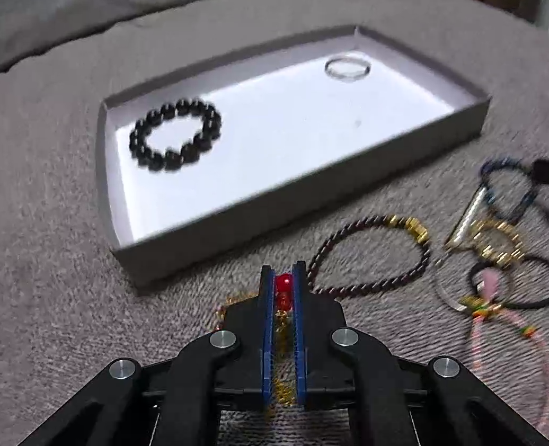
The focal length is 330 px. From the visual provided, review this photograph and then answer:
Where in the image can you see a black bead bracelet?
(176,133)

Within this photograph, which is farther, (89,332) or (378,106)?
(378,106)

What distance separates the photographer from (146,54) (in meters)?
0.393

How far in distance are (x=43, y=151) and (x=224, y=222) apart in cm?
24.7

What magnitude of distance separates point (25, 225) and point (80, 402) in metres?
0.230

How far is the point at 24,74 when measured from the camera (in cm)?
42.3

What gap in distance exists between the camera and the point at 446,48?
350 mm

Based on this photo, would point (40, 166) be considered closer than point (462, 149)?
No

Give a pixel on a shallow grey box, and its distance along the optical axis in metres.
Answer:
(470, 109), 0.204 metres

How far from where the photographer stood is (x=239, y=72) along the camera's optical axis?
0.303 m

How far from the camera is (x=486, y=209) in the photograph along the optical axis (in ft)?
0.609

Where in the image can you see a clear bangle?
(346, 68)

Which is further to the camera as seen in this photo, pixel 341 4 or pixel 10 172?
pixel 341 4

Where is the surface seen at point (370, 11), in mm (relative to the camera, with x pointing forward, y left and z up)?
(457, -163, 360)

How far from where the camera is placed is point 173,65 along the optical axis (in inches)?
14.03

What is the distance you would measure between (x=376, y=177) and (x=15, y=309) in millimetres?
262

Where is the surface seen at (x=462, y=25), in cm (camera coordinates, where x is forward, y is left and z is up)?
(42.3, -32.8, 33.9)

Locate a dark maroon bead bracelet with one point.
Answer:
(369, 255)

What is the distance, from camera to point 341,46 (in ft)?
1.082

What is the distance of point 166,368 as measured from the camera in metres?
0.072

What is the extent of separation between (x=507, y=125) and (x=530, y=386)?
0.770ft
